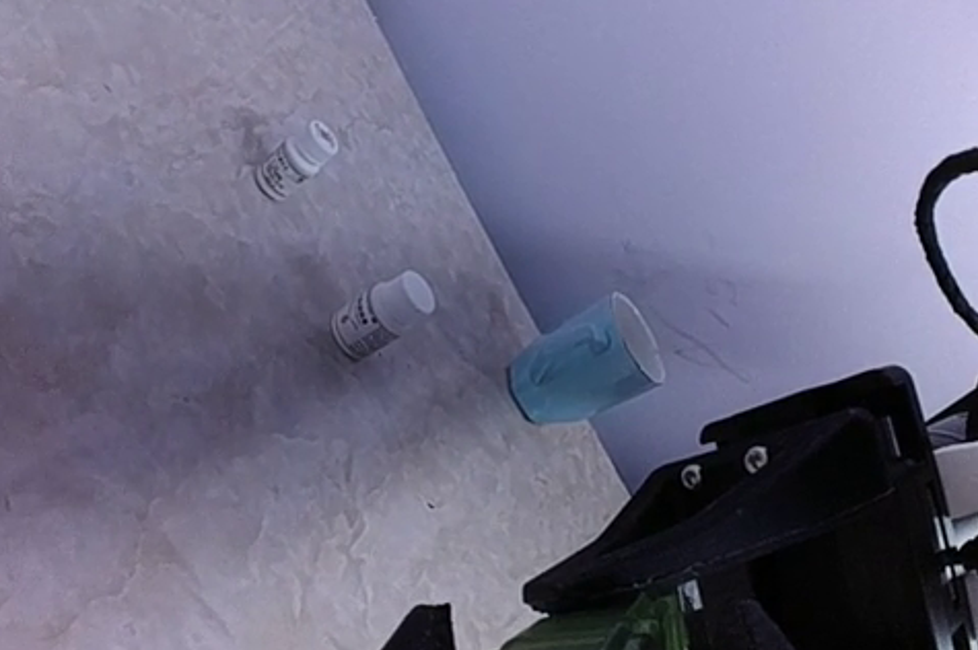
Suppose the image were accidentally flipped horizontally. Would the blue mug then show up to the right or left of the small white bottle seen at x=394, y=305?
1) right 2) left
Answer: 2)
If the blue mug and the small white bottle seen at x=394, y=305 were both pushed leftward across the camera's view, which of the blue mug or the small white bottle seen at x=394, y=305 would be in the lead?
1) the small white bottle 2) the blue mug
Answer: 1)
